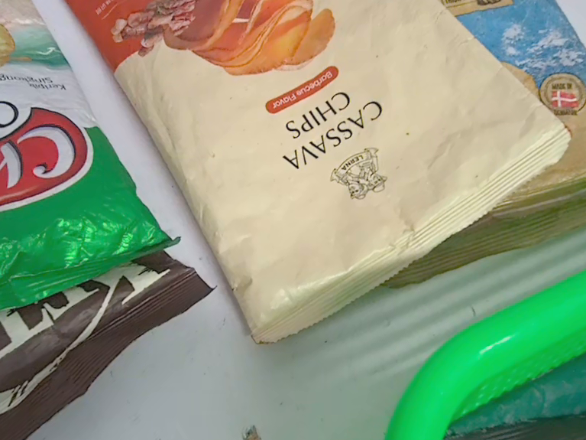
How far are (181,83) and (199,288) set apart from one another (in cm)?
13.3

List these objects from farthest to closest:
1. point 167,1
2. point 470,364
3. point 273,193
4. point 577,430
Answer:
point 167,1 → point 273,193 → point 577,430 → point 470,364

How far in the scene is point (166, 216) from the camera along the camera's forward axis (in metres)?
0.301

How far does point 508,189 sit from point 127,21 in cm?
26.0

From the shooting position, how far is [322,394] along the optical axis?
270 millimetres

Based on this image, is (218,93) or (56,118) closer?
(56,118)

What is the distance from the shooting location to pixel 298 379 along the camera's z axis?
271 mm

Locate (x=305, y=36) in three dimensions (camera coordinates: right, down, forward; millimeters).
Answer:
(7, -108, 332)

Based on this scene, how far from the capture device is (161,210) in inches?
11.92

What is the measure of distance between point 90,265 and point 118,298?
0.067 feet

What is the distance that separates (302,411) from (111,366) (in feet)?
0.334

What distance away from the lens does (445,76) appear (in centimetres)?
31.1

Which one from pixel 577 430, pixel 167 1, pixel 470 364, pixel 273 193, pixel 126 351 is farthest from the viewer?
pixel 167 1

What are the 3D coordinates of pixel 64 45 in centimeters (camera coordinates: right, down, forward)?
(-16.5, -11.7, 36.0)

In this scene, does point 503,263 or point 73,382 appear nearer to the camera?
point 73,382

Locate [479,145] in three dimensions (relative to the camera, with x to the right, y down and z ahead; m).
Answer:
(0.099, -0.037, 0.293)

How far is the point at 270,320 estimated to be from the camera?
268 mm

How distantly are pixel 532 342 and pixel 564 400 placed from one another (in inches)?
2.29

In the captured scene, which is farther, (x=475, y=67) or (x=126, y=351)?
(x=475, y=67)

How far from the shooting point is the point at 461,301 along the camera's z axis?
0.305 meters

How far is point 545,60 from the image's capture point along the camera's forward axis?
369 mm

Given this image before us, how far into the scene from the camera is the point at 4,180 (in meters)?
0.244

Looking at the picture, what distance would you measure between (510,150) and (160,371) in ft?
0.705
